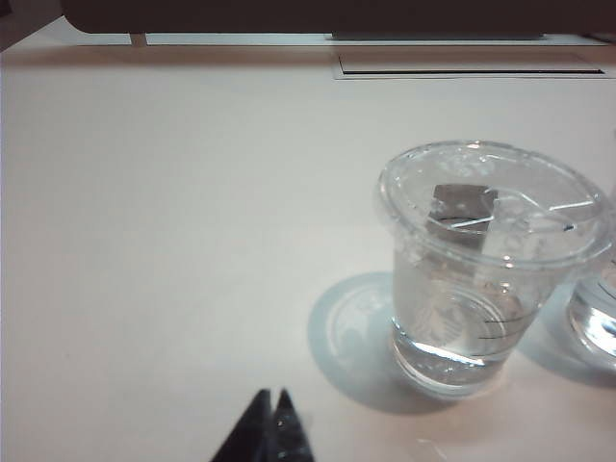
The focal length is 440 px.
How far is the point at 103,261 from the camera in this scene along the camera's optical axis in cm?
31.1

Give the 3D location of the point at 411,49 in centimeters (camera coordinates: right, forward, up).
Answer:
(15.3, 70.4, 29.3)

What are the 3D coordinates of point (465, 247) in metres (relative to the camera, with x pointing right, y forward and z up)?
(0.056, 0.166, -0.006)

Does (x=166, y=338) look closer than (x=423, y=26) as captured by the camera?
Yes

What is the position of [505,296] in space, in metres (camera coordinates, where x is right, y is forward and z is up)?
(0.076, 0.175, -0.026)

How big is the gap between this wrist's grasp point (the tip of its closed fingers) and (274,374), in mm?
152

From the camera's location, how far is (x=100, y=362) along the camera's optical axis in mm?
246

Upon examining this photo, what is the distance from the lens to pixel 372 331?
264mm

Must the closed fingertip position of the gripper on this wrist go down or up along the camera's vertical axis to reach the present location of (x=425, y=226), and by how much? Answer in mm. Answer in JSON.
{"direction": "up", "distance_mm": 40}

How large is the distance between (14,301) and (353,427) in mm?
227

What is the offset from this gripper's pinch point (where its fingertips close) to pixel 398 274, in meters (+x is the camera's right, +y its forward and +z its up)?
(0.048, 0.108, 0.018)

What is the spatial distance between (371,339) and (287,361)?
2.02 inches

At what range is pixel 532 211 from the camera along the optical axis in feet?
0.617

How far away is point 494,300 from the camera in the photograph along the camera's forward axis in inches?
6.95

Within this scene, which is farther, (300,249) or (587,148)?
(587,148)

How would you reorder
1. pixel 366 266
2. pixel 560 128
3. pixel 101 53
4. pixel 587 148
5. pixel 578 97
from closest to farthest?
pixel 366 266 → pixel 587 148 → pixel 560 128 → pixel 578 97 → pixel 101 53

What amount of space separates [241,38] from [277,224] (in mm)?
497

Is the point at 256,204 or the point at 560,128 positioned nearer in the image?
the point at 256,204

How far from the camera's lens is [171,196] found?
0.375m

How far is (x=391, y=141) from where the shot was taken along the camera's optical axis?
1.502ft

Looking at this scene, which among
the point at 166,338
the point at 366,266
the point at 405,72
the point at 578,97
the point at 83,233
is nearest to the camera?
the point at 166,338

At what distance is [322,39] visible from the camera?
29.22 inches

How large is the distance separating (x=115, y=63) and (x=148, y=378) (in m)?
0.554

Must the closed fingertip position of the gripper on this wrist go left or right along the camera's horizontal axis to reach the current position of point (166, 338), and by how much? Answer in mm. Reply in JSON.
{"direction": "left", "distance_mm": 79}

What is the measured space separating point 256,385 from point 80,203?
0.235 meters

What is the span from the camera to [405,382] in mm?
237

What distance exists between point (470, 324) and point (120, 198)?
30.2cm
